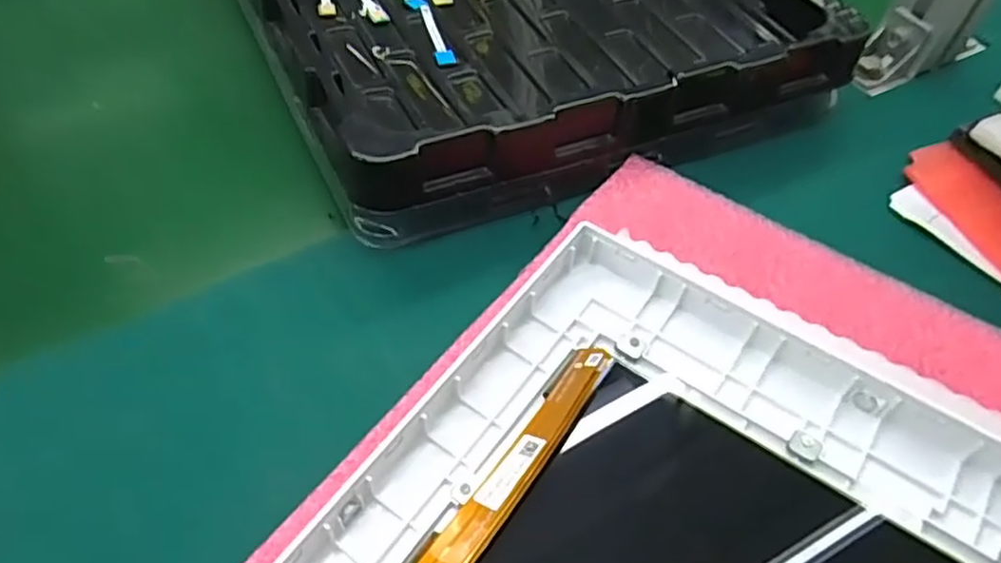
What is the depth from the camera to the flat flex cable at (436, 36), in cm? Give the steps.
Opposite edges: (424, 5), (449, 66)
Physical span parallel to the image plane ≈ 4.0 cm
Span in pixels = √((449 - 424)² + (66 - 5)²) = 66 px
Focal length ≈ 690 px
Distance = focal length × physical span / span in pixels = 690 × 4.0 / 66 = 41.8 cm
